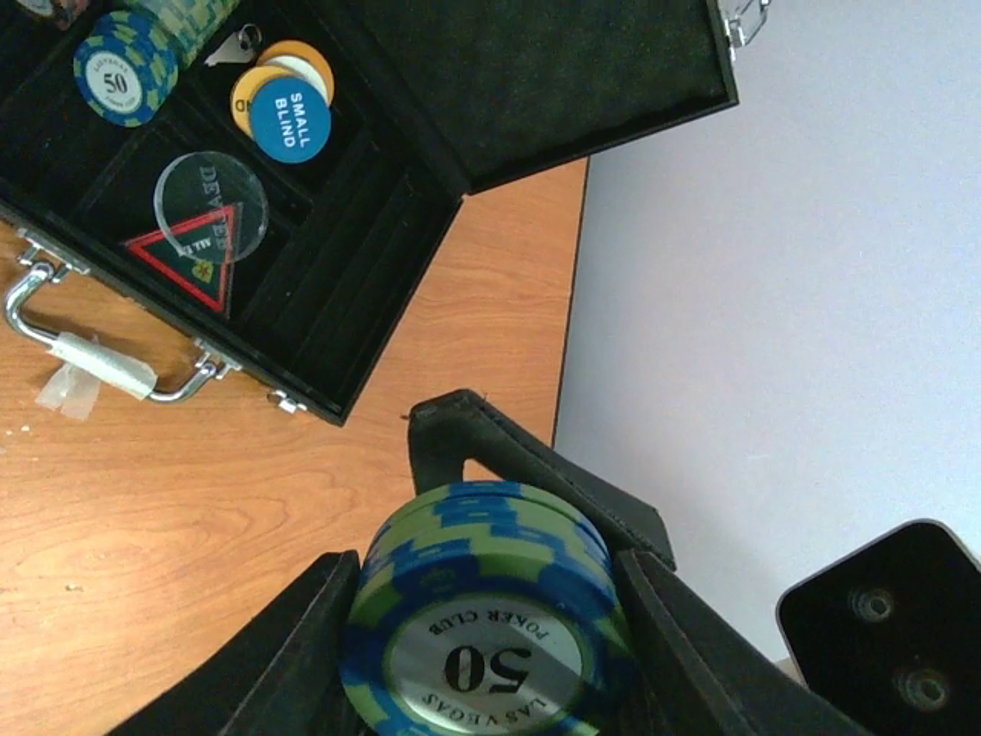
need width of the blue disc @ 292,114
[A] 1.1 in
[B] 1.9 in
B
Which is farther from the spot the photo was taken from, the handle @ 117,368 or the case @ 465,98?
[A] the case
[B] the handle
A
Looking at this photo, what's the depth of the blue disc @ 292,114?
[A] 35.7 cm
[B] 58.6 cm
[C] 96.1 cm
A
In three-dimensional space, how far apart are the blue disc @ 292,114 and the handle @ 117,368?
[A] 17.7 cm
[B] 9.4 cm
A
